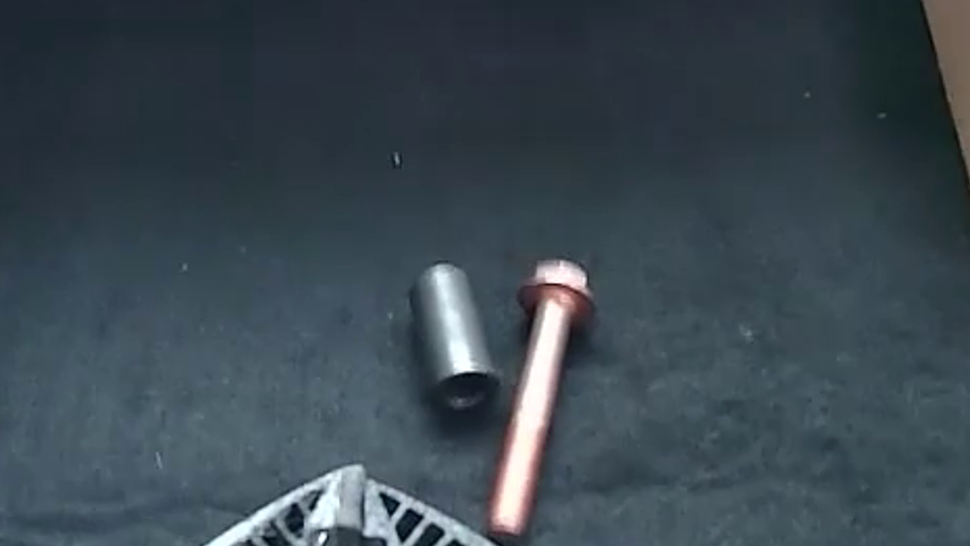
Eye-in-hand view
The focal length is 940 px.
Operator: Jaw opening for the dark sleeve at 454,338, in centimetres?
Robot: Probably around 1.8cm.
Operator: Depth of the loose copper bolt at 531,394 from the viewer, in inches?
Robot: It's roughly 9.2in from the lens.
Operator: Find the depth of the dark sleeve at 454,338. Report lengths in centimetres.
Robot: Estimated at 23.4cm.
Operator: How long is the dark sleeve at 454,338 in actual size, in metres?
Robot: Somewhere around 0.039m.
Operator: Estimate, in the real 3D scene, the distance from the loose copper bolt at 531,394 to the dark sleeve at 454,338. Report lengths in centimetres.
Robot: It's about 2.4cm.
